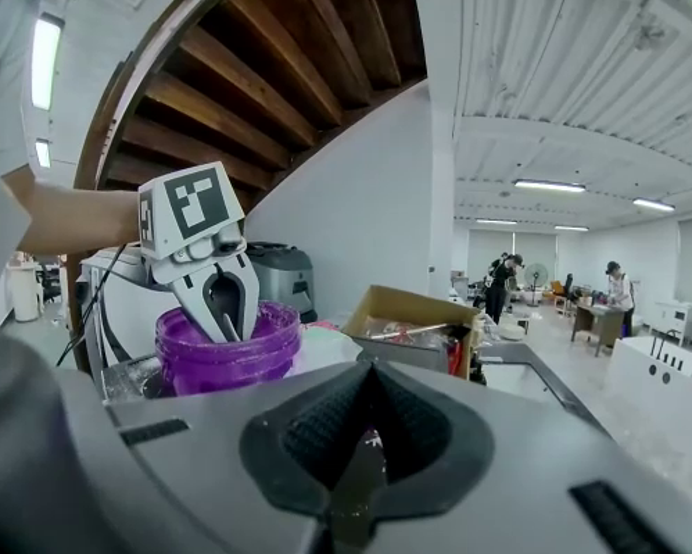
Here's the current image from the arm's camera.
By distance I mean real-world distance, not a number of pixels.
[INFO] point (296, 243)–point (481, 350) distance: 1.5 metres
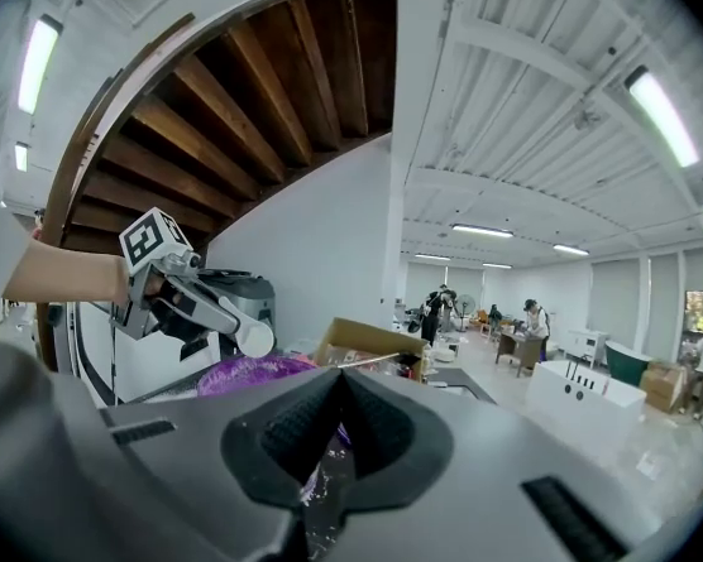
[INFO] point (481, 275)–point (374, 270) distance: 5.1 metres
